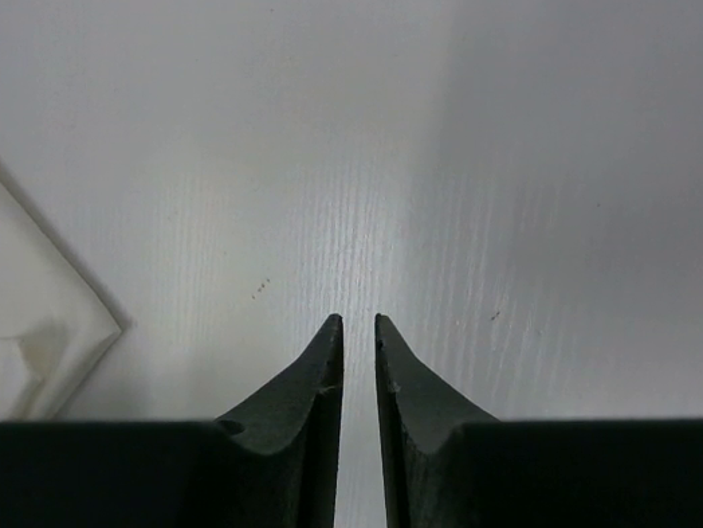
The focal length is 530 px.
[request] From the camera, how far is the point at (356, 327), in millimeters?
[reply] 224mm
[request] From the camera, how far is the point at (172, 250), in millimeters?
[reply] 259mm
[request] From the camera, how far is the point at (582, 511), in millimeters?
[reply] 30mm
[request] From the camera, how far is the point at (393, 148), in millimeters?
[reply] 203mm
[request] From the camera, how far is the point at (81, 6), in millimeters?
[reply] 255mm
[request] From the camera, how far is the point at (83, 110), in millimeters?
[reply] 267mm
